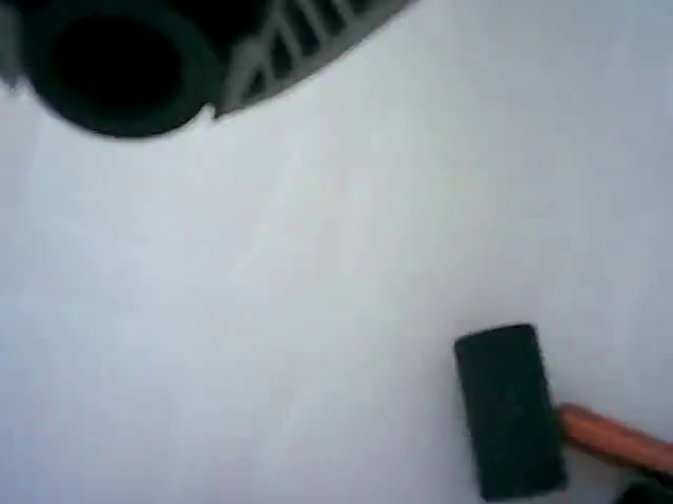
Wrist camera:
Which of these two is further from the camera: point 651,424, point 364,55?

point 651,424

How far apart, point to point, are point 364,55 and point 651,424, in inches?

9.9 inches

